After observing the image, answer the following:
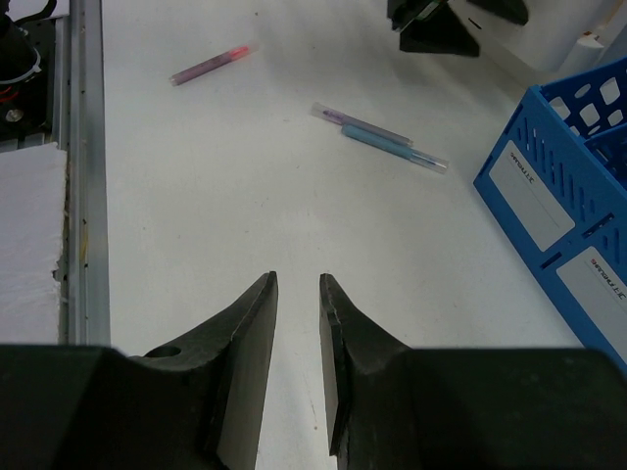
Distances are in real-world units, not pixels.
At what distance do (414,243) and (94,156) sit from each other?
0.36 meters

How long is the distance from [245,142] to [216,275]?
15.6cm

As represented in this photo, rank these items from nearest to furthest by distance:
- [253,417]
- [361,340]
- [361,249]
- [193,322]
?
1. [361,340]
2. [253,417]
3. [193,322]
4. [361,249]

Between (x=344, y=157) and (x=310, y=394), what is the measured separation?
238mm

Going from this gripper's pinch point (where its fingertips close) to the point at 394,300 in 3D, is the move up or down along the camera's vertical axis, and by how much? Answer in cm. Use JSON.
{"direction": "down", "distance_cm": 3.6}

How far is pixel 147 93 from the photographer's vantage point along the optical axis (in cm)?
45.9

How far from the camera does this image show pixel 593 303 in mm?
291

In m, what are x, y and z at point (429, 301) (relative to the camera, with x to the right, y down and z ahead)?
(0.102, 0.053, 0.338)

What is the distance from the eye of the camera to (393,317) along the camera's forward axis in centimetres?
33.2

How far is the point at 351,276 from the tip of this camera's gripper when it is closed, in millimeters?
206

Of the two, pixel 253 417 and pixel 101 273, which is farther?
pixel 101 273

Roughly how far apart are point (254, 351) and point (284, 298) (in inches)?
9.46

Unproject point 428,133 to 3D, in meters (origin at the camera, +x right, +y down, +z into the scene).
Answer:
(0.126, -0.118, 0.421)

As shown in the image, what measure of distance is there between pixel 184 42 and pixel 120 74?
0.09 m

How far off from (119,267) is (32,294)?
78mm

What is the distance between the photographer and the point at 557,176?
0.28 meters

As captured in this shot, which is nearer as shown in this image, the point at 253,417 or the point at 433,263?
the point at 253,417

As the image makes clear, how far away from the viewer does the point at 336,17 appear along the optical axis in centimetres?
51.4

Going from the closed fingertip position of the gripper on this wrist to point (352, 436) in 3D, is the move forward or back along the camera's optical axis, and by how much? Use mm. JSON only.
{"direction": "back", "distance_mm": 88}

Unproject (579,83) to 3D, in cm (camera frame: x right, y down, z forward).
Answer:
(20.9, -12.4, 29.9)

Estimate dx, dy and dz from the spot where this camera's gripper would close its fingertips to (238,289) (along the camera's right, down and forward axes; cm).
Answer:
(-6.2, 2.7, 19.8)

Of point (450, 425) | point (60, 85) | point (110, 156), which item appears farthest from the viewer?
point (60, 85)

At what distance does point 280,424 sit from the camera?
297mm

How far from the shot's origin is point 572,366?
0.03 m

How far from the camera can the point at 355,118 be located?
422 mm

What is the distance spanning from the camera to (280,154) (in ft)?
1.36
